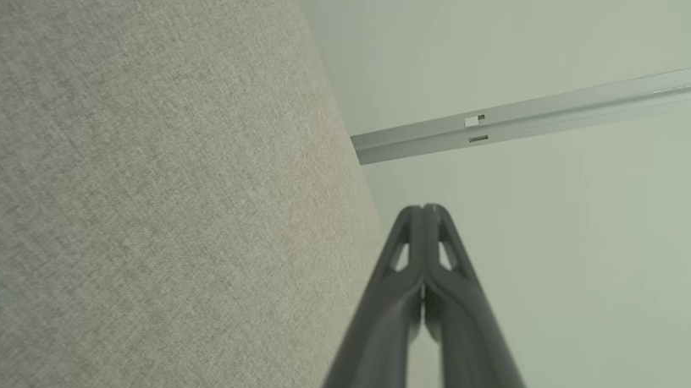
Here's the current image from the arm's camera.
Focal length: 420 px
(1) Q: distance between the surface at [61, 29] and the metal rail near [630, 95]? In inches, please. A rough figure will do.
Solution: Roughly 30 inches.
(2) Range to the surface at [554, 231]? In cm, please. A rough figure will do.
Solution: Roughly 80 centimeters.
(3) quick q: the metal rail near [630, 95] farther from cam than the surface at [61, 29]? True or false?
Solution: True.
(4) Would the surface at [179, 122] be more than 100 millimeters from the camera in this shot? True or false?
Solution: True.
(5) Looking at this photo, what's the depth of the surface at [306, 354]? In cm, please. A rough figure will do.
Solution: Roughly 28 centimeters.
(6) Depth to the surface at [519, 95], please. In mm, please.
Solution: Roughly 687 millimeters.
